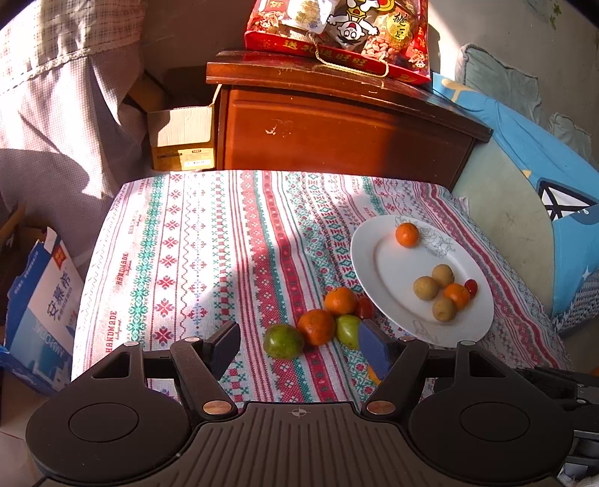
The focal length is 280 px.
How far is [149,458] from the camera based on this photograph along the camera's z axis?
1.57 inches

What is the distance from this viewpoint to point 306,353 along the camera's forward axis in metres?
0.230

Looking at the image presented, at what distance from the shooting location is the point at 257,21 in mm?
388

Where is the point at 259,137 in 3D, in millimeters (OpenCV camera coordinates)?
(-59, -174, 373)

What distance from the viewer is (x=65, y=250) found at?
378mm

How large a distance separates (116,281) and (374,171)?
0.413 metres

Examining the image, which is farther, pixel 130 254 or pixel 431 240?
pixel 431 240

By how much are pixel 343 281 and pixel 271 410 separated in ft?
0.796

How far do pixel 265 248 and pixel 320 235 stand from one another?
0.226 ft

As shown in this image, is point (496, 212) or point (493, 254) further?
point (496, 212)

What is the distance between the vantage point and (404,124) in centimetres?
38.7

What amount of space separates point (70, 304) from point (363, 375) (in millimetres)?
518

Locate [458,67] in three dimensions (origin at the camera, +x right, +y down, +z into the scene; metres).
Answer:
(0.422, -0.513, 0.530)

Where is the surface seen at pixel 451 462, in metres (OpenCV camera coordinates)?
(0.029, 0.040, 0.038)

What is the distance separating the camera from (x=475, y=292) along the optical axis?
11.81 inches

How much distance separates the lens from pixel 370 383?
220 mm

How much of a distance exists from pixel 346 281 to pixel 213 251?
0.478 feet

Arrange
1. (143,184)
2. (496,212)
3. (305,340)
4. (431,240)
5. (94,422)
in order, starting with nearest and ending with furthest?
(94,422) → (305,340) → (143,184) → (431,240) → (496,212)

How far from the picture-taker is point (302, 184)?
0.400 meters

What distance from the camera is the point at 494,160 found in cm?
40.7

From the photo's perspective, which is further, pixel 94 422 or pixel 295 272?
pixel 295 272

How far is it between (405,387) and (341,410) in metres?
0.021

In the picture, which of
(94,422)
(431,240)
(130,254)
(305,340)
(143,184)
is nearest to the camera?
(94,422)
